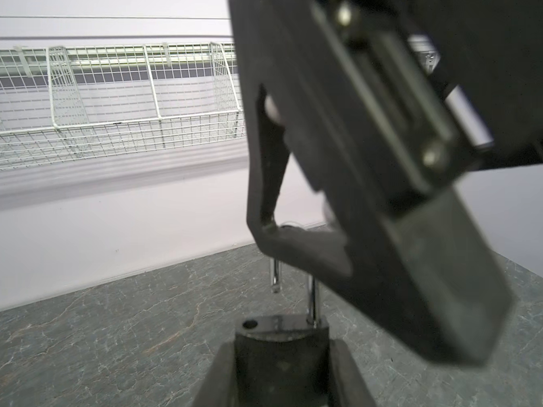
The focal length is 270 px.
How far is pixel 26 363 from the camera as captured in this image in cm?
41.1

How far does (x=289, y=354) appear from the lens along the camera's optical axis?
85mm

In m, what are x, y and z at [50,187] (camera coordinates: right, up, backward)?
(-0.399, 0.026, -0.501)

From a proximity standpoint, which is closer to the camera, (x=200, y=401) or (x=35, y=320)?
(x=200, y=401)

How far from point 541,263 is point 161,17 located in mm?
806

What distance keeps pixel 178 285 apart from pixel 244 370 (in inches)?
19.30

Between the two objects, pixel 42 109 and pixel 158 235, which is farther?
pixel 158 235

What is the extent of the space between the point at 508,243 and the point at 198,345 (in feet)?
2.13

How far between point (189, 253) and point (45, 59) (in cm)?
40.1

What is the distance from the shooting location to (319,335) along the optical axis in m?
0.09

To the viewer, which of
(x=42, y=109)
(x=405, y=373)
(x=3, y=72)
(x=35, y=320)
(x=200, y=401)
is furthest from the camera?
(x=35, y=320)

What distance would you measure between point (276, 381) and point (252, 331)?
0.02 meters

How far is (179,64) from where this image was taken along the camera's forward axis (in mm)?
479

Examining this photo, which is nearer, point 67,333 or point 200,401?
point 200,401

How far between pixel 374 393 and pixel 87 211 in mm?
565

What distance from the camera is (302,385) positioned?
0.09 m

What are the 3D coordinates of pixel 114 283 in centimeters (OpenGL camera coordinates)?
(-31.4, -15.1, -55.3)

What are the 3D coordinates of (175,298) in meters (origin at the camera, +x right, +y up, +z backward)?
(-0.175, -0.165, -0.504)

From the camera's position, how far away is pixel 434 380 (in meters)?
0.35

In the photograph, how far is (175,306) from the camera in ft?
1.60

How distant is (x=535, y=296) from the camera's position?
46.2 cm

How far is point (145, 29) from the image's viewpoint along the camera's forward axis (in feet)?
1.43

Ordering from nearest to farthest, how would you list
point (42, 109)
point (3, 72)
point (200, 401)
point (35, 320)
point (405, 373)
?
point (200, 401)
point (405, 373)
point (3, 72)
point (42, 109)
point (35, 320)
